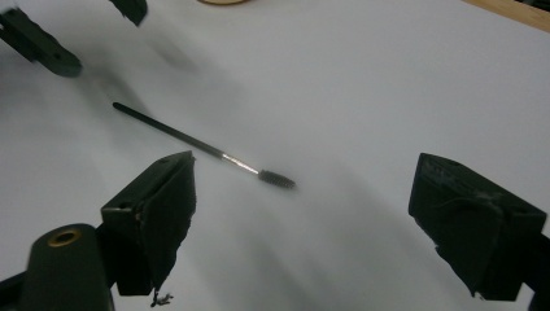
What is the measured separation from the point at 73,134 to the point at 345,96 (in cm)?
22.7

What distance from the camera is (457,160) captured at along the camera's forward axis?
0.206 metres

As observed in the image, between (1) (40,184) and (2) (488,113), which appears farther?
(2) (488,113)

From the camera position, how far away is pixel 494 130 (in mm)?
222

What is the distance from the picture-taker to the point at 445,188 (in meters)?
0.079

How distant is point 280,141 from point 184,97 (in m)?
0.097

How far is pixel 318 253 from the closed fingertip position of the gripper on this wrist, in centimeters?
7.9

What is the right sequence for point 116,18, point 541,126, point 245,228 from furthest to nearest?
1. point 116,18
2. point 541,126
3. point 245,228

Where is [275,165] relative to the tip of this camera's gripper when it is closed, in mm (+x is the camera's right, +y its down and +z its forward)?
(-8, 1, 93)

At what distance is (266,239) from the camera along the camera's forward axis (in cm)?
17.4

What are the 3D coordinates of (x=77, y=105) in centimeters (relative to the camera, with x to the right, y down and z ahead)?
(-17.1, -4.3, 24.3)

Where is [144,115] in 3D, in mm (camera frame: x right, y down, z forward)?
(-107, -32, 232)

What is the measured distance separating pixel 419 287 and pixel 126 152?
0.216 meters

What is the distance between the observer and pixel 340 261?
16.6cm

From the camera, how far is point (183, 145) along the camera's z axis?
217 mm

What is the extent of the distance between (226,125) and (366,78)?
136 millimetres

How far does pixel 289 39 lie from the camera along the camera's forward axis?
0.295 m

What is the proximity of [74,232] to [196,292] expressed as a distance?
0.112m

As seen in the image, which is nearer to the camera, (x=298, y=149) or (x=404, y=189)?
(x=404, y=189)

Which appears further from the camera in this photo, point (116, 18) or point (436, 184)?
point (116, 18)

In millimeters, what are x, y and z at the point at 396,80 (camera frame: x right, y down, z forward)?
(111, -68, 256)

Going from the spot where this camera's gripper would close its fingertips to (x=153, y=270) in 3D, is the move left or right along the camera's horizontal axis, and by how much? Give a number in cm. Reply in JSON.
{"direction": "left", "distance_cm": 3.8}

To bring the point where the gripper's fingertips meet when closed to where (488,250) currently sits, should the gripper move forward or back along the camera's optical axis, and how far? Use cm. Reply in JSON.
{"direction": "back", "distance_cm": 4.7}

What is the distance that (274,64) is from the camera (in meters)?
0.272

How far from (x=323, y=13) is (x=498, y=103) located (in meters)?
0.199

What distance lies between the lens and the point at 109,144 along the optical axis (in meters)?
0.218

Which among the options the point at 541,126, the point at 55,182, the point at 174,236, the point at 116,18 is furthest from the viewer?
the point at 116,18
